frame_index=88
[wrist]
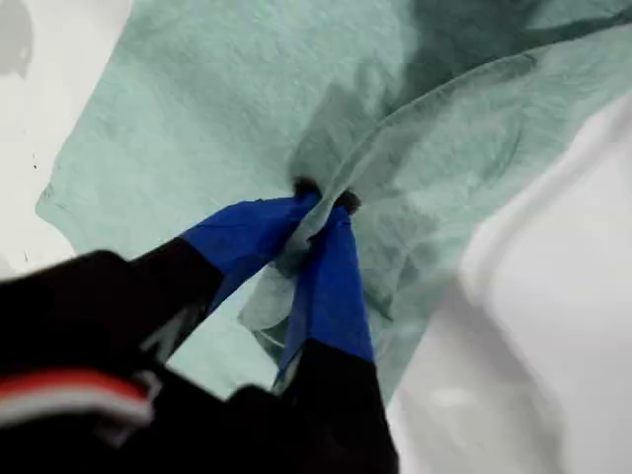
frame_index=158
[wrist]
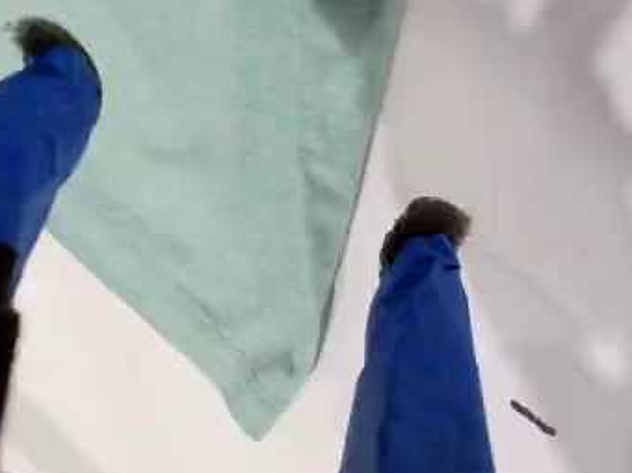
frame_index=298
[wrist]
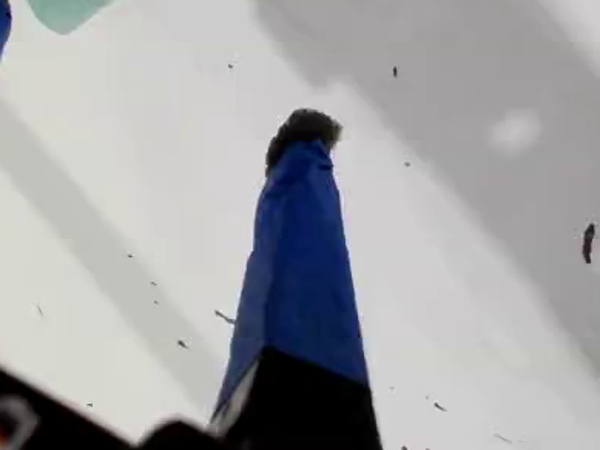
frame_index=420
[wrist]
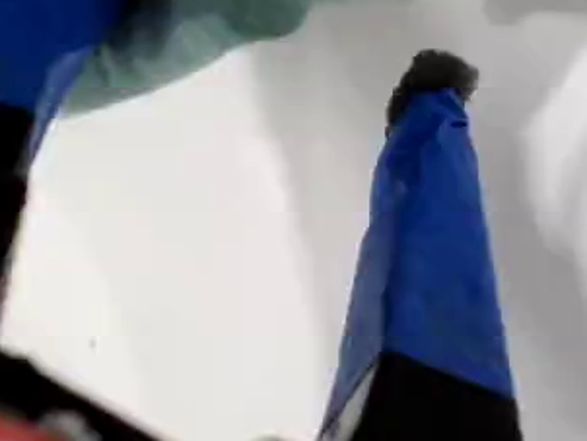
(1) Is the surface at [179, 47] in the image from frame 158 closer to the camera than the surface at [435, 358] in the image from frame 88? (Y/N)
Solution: N.
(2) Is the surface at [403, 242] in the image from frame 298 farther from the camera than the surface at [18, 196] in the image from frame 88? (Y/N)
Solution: N.
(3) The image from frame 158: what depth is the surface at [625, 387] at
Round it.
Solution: 9 in.
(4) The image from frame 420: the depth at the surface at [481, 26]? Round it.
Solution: 6 in.
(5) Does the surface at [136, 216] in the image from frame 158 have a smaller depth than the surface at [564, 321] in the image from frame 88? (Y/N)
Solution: N.
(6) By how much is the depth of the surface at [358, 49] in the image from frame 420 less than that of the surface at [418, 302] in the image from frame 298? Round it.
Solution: 2 in.
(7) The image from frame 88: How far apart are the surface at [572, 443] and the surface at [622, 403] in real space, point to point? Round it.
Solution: 1 in.
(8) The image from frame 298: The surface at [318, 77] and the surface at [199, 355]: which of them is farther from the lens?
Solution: The surface at [199, 355].
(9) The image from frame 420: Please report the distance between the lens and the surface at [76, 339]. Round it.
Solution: 10 in.
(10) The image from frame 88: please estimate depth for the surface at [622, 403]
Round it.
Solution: 8 in.
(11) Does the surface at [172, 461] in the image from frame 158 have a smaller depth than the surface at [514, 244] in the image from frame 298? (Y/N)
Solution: N.
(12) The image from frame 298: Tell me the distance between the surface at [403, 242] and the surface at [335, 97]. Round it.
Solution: 2 in.
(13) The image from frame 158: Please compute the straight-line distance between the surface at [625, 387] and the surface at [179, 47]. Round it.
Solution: 6 in.
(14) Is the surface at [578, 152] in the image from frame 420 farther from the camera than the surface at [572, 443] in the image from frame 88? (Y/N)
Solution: N.
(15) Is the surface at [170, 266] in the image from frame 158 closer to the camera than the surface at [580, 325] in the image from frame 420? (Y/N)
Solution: N.
